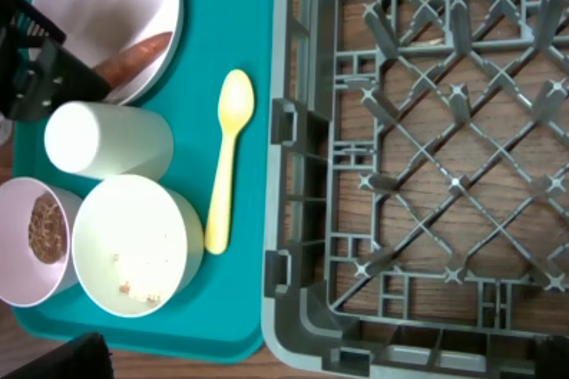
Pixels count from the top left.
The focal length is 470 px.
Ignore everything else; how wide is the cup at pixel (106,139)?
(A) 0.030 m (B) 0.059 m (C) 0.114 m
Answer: B
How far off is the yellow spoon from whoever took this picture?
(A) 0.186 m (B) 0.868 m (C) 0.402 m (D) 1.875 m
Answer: C
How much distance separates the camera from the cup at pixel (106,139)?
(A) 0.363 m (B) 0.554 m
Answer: A
